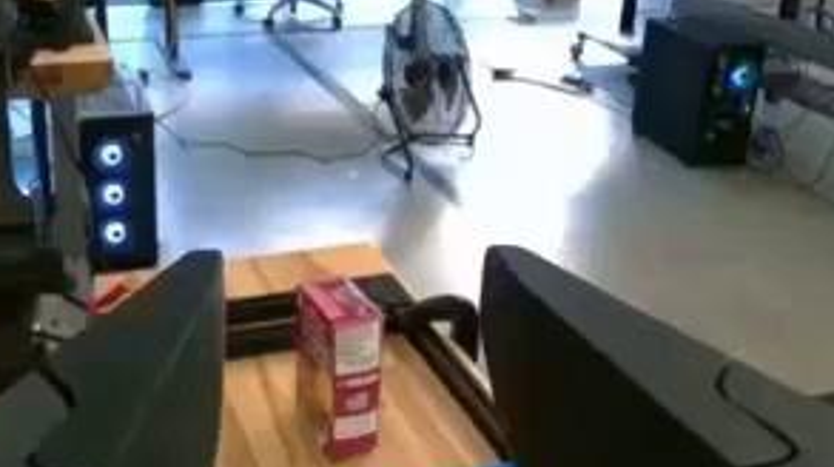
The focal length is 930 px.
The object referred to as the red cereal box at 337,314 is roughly 5.4 in long.
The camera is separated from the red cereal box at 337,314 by 27.3 in.
